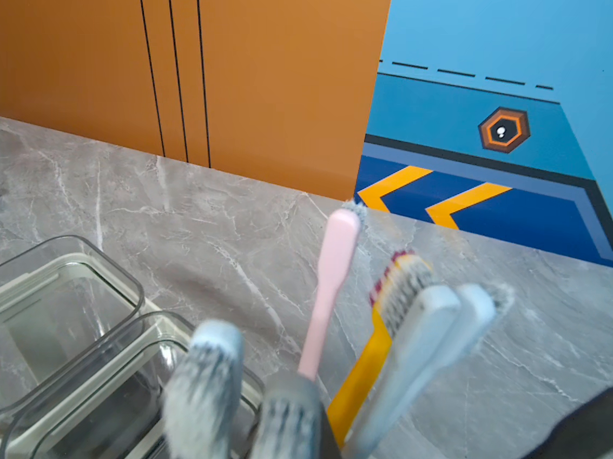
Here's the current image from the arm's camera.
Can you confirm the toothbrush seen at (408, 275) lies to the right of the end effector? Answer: Yes.
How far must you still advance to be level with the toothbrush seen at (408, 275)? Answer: 1.2 centimeters.
